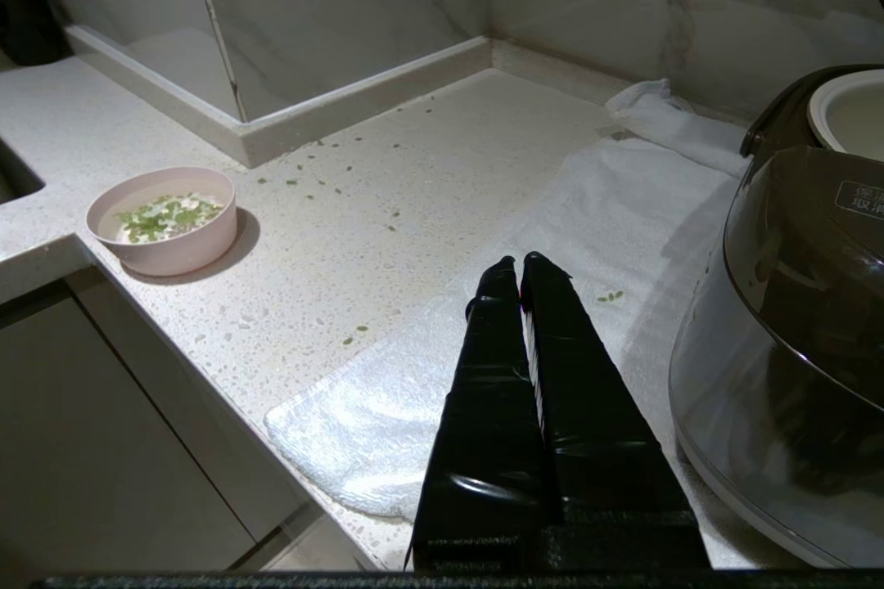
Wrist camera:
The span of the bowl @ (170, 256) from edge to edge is 12 centimetres.
